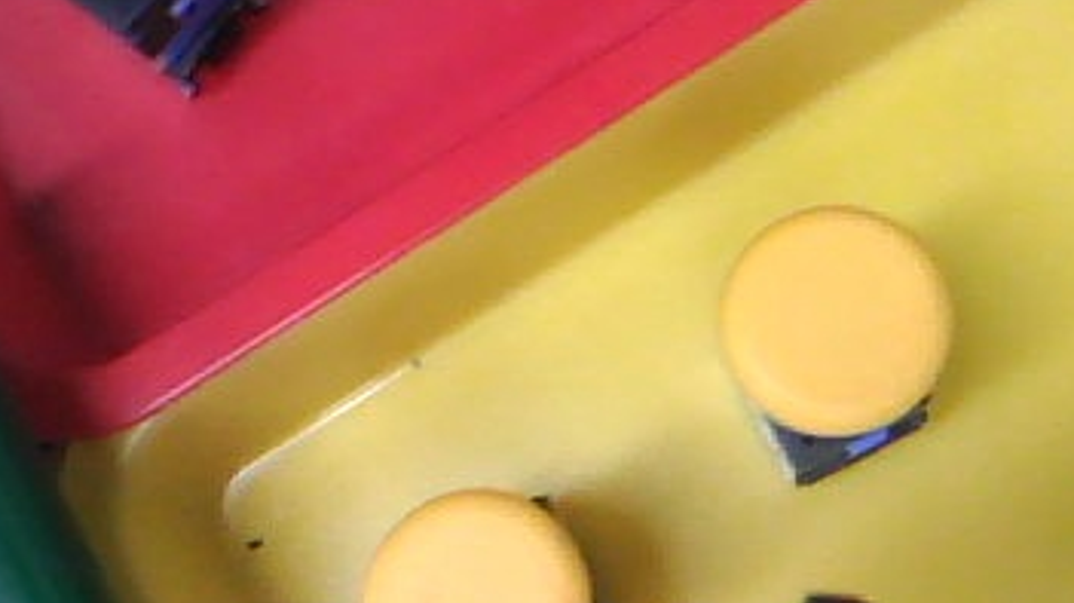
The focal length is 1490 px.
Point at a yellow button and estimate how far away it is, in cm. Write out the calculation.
Position in the image: (833, 301)
Endpoints: (784, 219), (886, 424)
Size in the image = sqrt((886 - 784)^2 + (424 - 219)^2) = 229 px
Actual size ≈ 3.9 cm
Distance from the camera = focal length * actual size / size in the image = 1490 * 3.9 / 229 = 25.4 cm
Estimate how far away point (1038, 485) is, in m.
0.313
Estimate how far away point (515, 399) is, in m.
0.329
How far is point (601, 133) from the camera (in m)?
0.310
